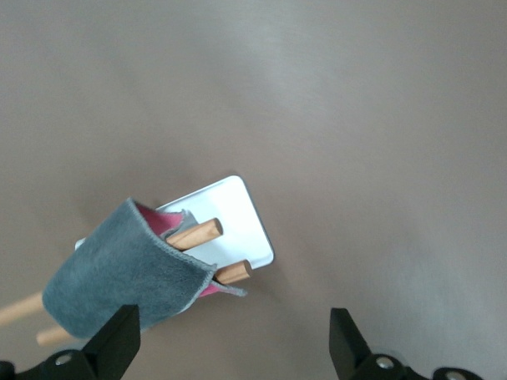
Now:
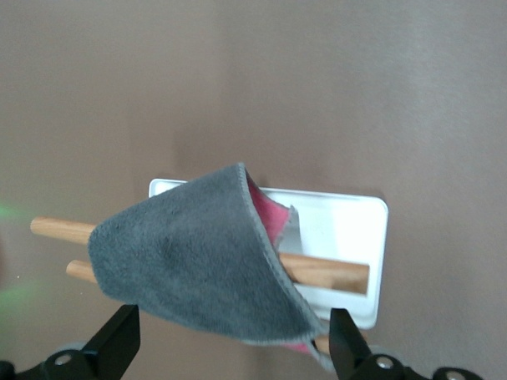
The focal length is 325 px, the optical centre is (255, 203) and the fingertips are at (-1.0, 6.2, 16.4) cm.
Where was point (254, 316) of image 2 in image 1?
[171, 283]
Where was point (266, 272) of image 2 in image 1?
[161, 252]
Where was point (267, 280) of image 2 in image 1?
[164, 256]
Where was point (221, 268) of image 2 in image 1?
[135, 265]
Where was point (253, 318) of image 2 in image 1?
[172, 285]
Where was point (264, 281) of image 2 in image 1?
[162, 258]
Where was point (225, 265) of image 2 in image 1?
[136, 262]
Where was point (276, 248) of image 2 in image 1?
[164, 236]
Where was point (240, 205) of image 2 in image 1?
[137, 224]
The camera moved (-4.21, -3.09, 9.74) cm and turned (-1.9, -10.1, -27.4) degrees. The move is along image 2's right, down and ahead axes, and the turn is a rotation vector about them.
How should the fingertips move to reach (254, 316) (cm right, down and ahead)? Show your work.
Same point in image 1: (171, 283)
Lens distortion: small
With the camera's turn undone = (171, 283) rotated by (1.9, 10.1, 27.4) degrees = (205, 237)
Shift in y = 237 − 316 = -79 px
Pixels from centre = 237 − 203 = 34 px
Depth = (focal length × move down − pixels from centre × move ahead) ÷ shift = (325 × (-3.09) − 34 × 9.74) ÷ (-79) = (-1004.25 − 331.16) ÷ (-79) = -1335.41 ÷ (-79) = 16.9 cm
Right of the camera = (x − centre x) × depth ÷ focal length = (254 − 255) × 16.9 ÷ 325 = -0.1 cm
Down from the camera = (y − centre y) × depth ÷ focal length = (316 − 203) × 16.9 ÷ 325 = 5.9 cm
Offset = (right, down, depth) − fingertips = (-0.1, 5.9, 16.9) − (-1.0, 6.2, 16.4) = (0.9, -0.3, 0.5) cm
Is that point where the fingertips would close? yes
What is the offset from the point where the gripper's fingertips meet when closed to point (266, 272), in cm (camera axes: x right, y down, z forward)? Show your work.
Same point in image 1: (161, 252)
Lens distortion: small
With the camera's turn undone = (161, 252) rotated by (1.9, 10.1, 27.4) degrees = (210, 206)
Shift in y = 206 − 272 = -66 px
Pixels from centre = 206 − 203 = 3 px
Depth = (focal length × move down − pixels from centre × move ahead) ÷ shift = (325 × (-3.09) − 3 × 9.74) ÷ (-66) = (-1004.25 − 29.22) ÷ (-66) = -1033.47 ÷ (-66) = 15.7 cm
Right of the camera = (x − centre x) × depth ÷ focal length = (266 − 255) × 15.7 ÷ 325 = 0.5 cm
Down from the camera = (y − centre y) × depth ÷ focal length = (272 − 203) × 15.7 ÷ 325 = 3.3 cm
Offset = (right, down, depth) − fingertips = (0.5, 3.3, 15.7) − (-1.0, 6.2, 16.4) = (1.5, -2.9, -0.7) cm
Is that point where the fingertips would close? no
